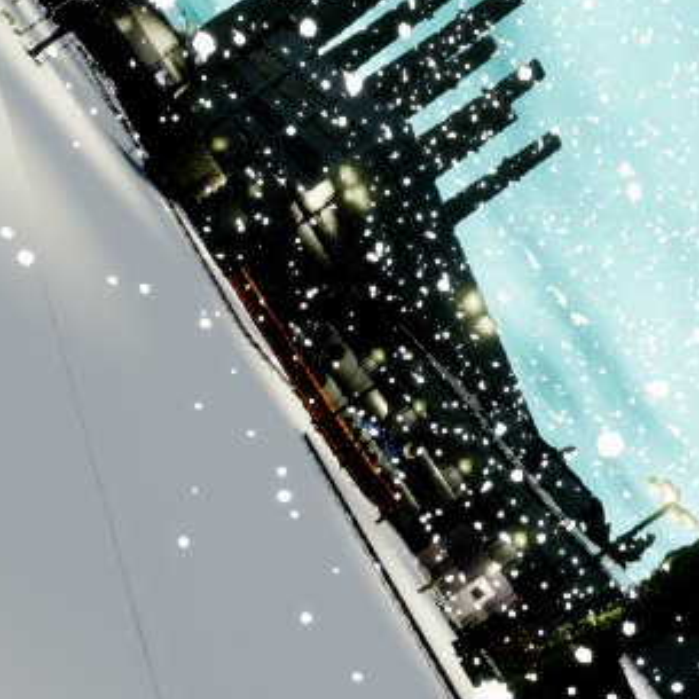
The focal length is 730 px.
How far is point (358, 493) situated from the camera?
1283 inches

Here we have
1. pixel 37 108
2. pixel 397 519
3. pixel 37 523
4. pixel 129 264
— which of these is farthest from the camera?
pixel 397 519

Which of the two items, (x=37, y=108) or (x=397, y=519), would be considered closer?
(x=37, y=108)

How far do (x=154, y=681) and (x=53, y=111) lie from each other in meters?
25.1

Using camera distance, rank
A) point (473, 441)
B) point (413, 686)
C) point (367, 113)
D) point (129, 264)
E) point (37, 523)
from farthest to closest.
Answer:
1. point (367, 113)
2. point (473, 441)
3. point (129, 264)
4. point (413, 686)
5. point (37, 523)

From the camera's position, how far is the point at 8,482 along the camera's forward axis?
19.6 feet

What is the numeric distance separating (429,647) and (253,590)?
40.9ft

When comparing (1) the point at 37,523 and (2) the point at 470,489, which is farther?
(2) the point at 470,489

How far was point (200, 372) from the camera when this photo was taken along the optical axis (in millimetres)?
18804

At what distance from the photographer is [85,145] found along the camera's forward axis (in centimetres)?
2887

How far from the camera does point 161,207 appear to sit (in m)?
41.3

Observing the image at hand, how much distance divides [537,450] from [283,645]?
119 feet

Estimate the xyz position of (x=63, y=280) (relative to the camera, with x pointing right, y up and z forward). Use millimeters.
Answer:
(-4666, 997, 13012)

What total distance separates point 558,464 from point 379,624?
27.9m

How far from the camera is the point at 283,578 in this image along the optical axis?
12.4 m

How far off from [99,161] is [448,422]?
24265 mm

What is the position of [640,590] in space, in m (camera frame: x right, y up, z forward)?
(10.07, -8.28, 23.50)

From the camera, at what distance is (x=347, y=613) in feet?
49.6

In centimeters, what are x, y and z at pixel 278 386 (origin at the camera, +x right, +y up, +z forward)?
(-320, -193, 3487)

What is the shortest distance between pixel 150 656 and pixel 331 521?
1619 centimetres

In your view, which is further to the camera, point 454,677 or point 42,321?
point 454,677

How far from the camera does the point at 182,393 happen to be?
604 inches

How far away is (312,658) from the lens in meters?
10.7
